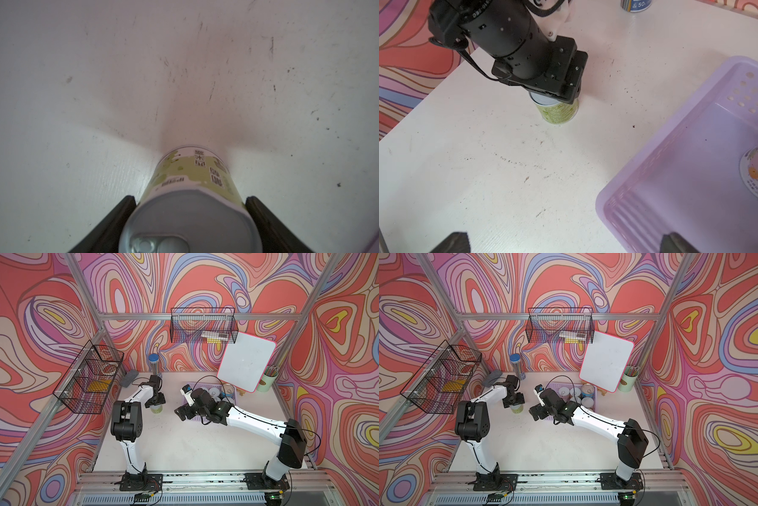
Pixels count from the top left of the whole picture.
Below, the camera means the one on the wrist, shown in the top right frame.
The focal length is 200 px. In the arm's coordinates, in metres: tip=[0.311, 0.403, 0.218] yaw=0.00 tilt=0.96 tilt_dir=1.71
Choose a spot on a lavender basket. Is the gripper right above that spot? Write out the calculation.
Lavender basket: pixel (604, 200)
Spot straight below the gripper: (597, 244)
Error right in the picture ~ 0.016 m
Error up in the picture ~ 0.040 m
Picture right, in the arm's axes = (cos(yaw), sin(yaw)) = (cos(0.00), sin(0.00)) = (1.000, 0.000)
Picture up, in the arm's axes = (-sin(yaw), cos(yaw)) = (0.000, 1.000)
Move = error right * picture right + error up * picture up = 0.016 * (1.000, 0.000) + 0.040 * (0.000, 1.000) = (0.016, 0.040) m
New position = tip + move = (0.311, 0.403) + (0.016, 0.040) = (0.327, 0.443) m
Length of the move = sqrt(0.016**2 + 0.040**2) = 0.043 m
Lined up (within 0.02 m)? 0.043 >= 0.02, so no
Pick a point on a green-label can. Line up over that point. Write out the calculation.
Green-label can: pixel (559, 113)
Spot straight below the gripper: (597, 244)
Error right in the picture ~ -0.050 m
Error up in the picture ~ 0.178 m
Picture right, in the arm's axes = (cos(yaw), sin(yaw)) = (cos(0.00), sin(0.00)) = (1.000, 0.000)
Picture up, in the arm's axes = (-sin(yaw), cos(yaw)) = (0.000, 1.000)
Move = error right * picture right + error up * picture up = -0.050 * (1.000, 0.000) + 0.178 * (0.000, 1.000) = (-0.050, 0.178) m
New position = tip + move = (0.311, 0.403) + (-0.050, 0.178) = (0.261, 0.581) m
Length of the move = sqrt((-0.050)**2 + 0.178**2) = 0.185 m
Lined up already (within 0.02 m)? 0.185 >= 0.02, so no
